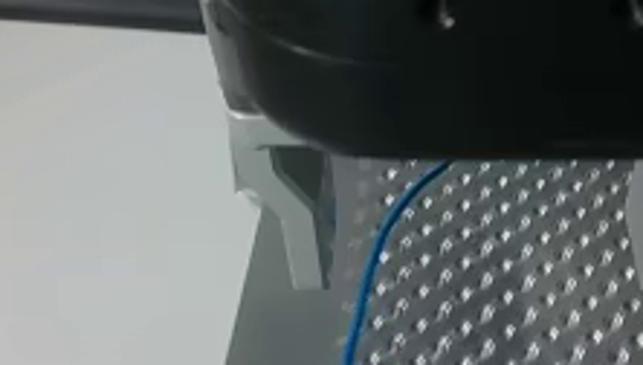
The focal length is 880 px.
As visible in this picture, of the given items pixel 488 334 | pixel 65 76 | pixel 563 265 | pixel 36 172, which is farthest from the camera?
pixel 65 76

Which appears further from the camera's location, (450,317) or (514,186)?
(514,186)

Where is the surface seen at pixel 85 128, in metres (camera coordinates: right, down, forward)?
(-0.376, -0.085, 1.479)

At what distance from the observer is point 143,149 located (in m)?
1.431

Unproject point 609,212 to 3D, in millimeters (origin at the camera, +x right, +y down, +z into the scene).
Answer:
(149, 15, 443)

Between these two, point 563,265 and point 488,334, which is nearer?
point 488,334

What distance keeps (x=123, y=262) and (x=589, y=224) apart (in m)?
0.910

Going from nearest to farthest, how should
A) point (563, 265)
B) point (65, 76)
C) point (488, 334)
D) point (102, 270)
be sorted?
point (488, 334) → point (563, 265) → point (102, 270) → point (65, 76)

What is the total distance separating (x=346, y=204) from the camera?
1.485 feet

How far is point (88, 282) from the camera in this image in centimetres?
121.8

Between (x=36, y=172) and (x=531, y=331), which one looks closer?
(x=531, y=331)

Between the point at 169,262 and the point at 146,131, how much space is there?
30.4 centimetres

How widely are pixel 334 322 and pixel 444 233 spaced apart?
7.8cm

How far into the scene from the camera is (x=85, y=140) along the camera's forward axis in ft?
4.764

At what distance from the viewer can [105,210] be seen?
1325 millimetres

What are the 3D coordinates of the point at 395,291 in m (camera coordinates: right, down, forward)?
(0.034, 0.051, 0.408)

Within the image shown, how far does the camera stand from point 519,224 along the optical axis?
0.442 meters

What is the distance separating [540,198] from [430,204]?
0.191 ft

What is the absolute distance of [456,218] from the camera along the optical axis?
0.442 m

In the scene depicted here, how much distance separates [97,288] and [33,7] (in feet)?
2.045

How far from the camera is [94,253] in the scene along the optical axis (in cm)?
126.2

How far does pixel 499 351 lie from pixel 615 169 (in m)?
0.144

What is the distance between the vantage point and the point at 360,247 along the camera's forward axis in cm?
42.9
